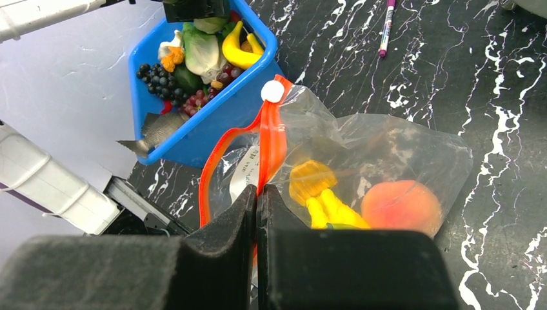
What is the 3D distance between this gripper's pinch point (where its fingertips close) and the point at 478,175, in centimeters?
29.8

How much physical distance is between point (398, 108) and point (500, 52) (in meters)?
0.138

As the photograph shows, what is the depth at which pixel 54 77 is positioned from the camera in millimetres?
594

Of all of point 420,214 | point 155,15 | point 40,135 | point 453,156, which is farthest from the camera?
point 155,15

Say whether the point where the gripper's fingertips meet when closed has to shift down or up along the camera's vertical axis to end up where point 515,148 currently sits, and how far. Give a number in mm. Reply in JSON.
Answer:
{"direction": "up", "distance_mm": 28}

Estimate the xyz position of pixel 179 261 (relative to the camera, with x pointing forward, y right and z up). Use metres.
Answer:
(0.040, -0.014, -0.015)

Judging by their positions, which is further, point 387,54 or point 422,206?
point 387,54

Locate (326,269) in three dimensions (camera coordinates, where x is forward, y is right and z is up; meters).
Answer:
(0.031, 0.006, -0.012)

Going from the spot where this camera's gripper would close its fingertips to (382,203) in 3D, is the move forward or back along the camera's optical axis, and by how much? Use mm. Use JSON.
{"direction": "forward", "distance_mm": 164}

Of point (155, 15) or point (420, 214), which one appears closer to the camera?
point (420, 214)

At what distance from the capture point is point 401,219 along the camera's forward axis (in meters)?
0.310

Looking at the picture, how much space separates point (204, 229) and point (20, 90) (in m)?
0.698

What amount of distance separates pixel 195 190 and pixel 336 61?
1.192 ft

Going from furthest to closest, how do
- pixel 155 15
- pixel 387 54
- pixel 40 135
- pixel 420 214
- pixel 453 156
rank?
pixel 155 15 > pixel 40 135 > pixel 387 54 > pixel 453 156 > pixel 420 214

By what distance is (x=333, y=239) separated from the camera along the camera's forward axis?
34 mm

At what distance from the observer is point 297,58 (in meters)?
0.554

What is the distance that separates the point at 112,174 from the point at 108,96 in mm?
205

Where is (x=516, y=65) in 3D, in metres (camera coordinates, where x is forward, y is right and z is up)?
(0.343, 0.301, 0.114)

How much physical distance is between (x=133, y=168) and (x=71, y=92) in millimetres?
220

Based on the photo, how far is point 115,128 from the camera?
711mm

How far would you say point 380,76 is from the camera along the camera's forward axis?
43.9 cm

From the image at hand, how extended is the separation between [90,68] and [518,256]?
0.814m

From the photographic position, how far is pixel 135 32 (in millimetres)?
683

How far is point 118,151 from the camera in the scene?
73.2 centimetres

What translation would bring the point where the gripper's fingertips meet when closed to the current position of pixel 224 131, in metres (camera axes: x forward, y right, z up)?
(0.347, -0.080, 0.064)

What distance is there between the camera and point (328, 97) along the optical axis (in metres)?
0.477

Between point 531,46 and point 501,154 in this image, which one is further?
point 531,46
